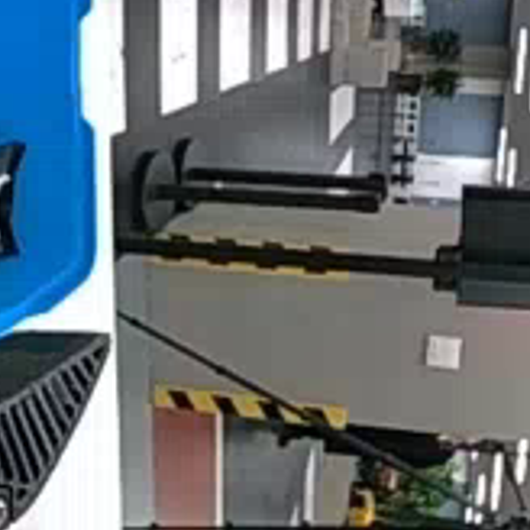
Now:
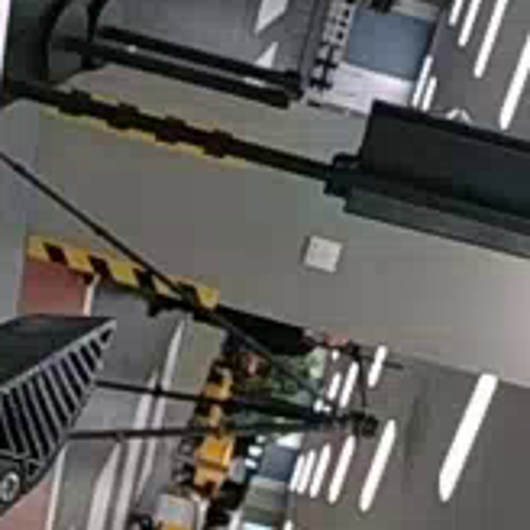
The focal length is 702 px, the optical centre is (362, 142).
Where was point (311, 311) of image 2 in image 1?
[442, 414]
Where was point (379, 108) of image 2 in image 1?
[470, 192]
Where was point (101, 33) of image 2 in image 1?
[188, 175]
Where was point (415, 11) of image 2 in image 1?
[478, 89]
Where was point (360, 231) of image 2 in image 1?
[477, 321]
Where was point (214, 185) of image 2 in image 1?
[322, 303]
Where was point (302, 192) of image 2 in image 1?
[410, 293]
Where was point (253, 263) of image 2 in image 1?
[375, 374]
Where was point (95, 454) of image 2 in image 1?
out of view
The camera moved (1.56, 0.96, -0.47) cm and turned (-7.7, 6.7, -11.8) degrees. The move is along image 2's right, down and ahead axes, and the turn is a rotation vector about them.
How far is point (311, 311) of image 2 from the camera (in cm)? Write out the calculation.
In image 1: (442, 414)
Lens distortion: small
Corrected for the turn = (442, 414) rotated by (7.7, -6.7, 11.8) degrees = (313, 312)
Parallax in x = 313 − 311 = 2 px, too small to triangulate
Estimated depth ≈ 284.2 cm
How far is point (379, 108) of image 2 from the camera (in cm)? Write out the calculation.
In image 1: (470, 192)
Lens distortion: small
Corrected for the turn = (470, 192) rotated by (7.7, -6.7, 11.8) degrees = (385, 110)
Parallax in x = 385 − 379 = 6 px, too small to triangulate
Estimated depth ≈ 192.7 cm
